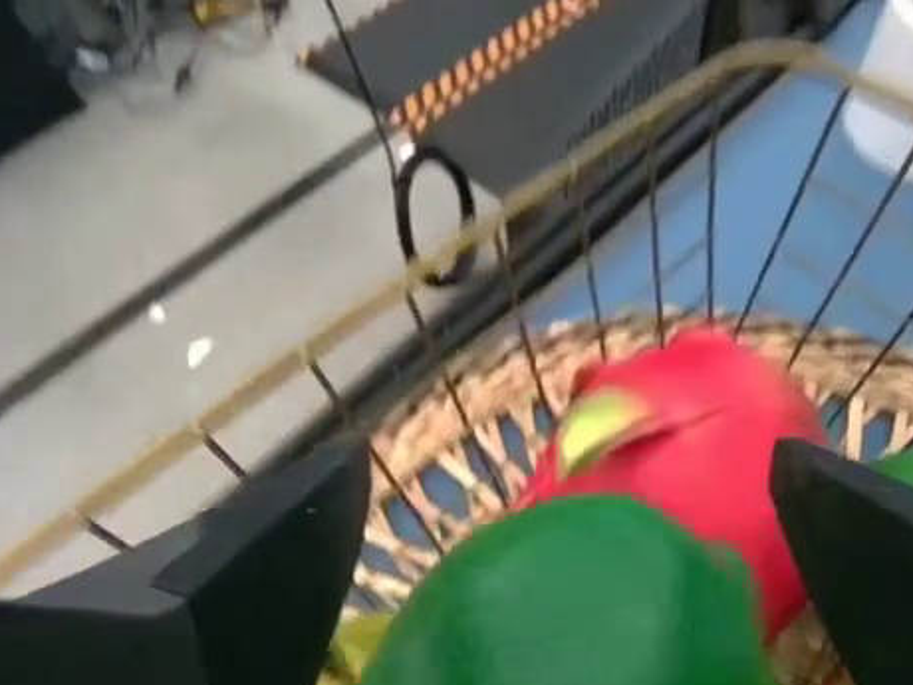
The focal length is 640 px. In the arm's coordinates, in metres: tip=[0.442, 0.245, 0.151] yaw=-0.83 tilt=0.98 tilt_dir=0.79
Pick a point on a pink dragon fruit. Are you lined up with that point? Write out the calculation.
Pink dragon fruit: pixel (693, 429)
Spot straight below the gripper: (568, 514)
Gap right in the picture: about 0.034 m
Gap up in the picture: about 0.033 m
Picture right, in the arm's axes = (cos(yaw), sin(yaw)) = (cos(-0.83), sin(-0.83)) = (0.675, -0.738)
Picture up, in the arm's axes = (-sin(yaw), cos(yaw)) = (0.738, 0.675)
Move = gap right * picture right + gap up * picture up = 0.034 * (0.675, -0.738) + 0.033 * (0.738, 0.675) = (0.047, -0.003) m
Target = tip + move = (0.442, 0.245) + (0.047, -0.003) = (0.489, 0.242) m
Distance to move = sqrt(0.047^2 + (-0.003)^2) = 0.047 m
Lined up (within 0.02 m)? 0.047 >= 0.02, so no
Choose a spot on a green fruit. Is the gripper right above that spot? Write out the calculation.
Green fruit: pixel (566, 594)
Spot straight below the gripper: (568, 514)
Gap right in the picture: about -0.001 m
Gap up in the picture: about -0.016 m
Picture right, in the arm's axes = (cos(yaw), sin(yaw)) = (cos(-0.83), sin(-0.83)) = (0.675, -0.738)
Picture up, in the arm's axes = (-sin(yaw), cos(yaw)) = (0.738, 0.675)
Move = gap right * picture right + gap up * picture up = -0.001 * (0.675, -0.738) + (-0.016) * (0.738, 0.675) = (-0.012, -0.010) m
Target = tip + move = (0.442, 0.245) + (-0.012, -0.010) = (0.430, 0.235) m
Distance to move = sqrt((-0.012)^2 + (-0.010)^2) = 0.016 m
Lined up (within 0.02 m)? 0.016 < 0.02, so yes
